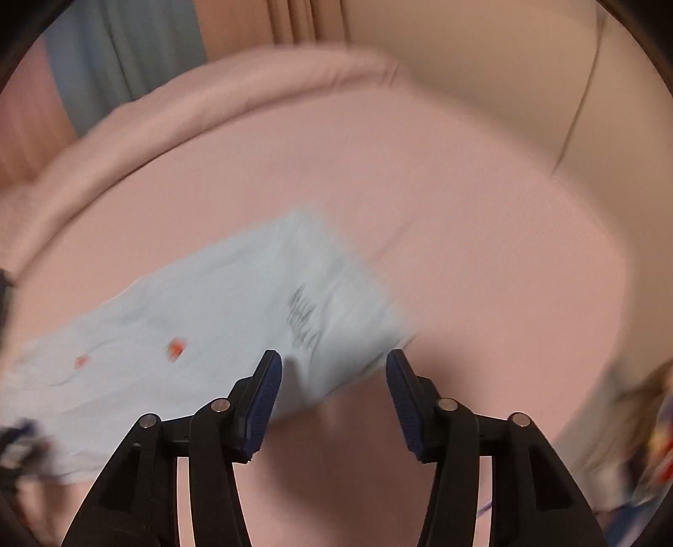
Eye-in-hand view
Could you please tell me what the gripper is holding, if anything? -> Nothing between its fingers
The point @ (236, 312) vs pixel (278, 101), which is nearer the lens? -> The point @ (236, 312).
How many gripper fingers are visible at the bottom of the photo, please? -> There are two gripper fingers visible.
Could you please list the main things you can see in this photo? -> I can see a light blue cloth with orange-red spots, a pink padded surface with a raised rim, a black two-fingered gripper, and beige and striped fabric behind.
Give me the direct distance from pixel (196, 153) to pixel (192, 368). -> 0.364 metres.
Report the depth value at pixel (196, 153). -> 0.352 metres.
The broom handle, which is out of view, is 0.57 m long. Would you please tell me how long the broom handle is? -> 0.57 m
